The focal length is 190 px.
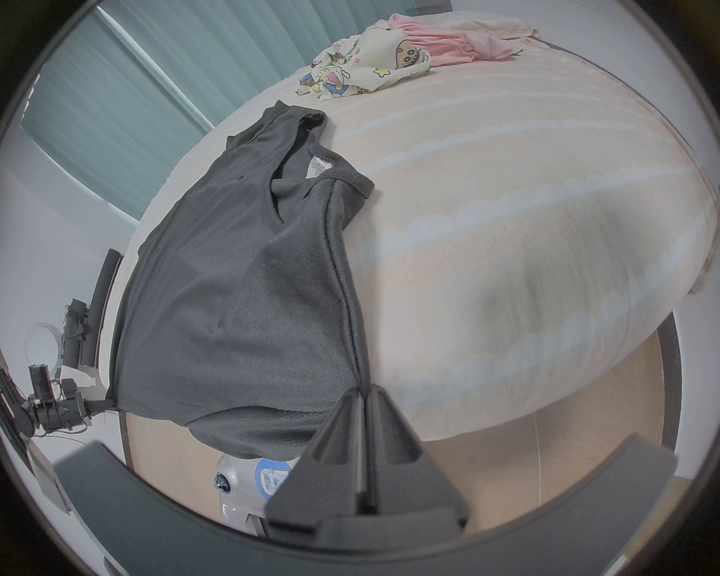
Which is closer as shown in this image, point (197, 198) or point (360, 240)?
point (360, 240)

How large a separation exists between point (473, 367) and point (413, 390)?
0.097 feet

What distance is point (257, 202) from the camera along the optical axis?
161 mm

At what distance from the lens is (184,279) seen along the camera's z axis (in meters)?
0.17

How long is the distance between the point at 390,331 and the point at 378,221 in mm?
67

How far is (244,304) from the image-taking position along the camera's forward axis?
118 mm

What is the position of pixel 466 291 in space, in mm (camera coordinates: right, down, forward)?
(52, 1, 87)

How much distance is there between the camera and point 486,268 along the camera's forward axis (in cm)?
8.6

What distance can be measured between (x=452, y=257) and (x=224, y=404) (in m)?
0.18

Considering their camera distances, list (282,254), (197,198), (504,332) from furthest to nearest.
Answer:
1. (197,198)
2. (282,254)
3. (504,332)

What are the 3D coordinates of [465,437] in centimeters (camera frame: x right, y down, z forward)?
(5.1, 7.2, 7.3)

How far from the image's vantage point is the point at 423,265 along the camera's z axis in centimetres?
9.8

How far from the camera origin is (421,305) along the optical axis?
3.62 inches

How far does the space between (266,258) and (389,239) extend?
3.09 inches

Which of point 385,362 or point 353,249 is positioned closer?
point 385,362

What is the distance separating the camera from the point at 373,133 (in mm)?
158

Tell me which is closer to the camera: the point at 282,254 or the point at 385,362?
the point at 385,362

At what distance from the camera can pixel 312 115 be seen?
169mm

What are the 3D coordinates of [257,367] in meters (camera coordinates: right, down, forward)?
(-0.063, 0.049, 0.107)

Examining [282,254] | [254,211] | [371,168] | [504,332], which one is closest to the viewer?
[504,332]

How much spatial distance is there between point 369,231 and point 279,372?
0.10 metres

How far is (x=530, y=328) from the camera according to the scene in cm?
7.1

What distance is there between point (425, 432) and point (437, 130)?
0.22m
